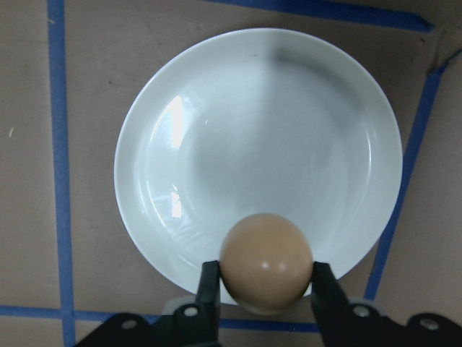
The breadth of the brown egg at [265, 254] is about 0.041 m.
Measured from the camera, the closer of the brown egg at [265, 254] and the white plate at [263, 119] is the brown egg.
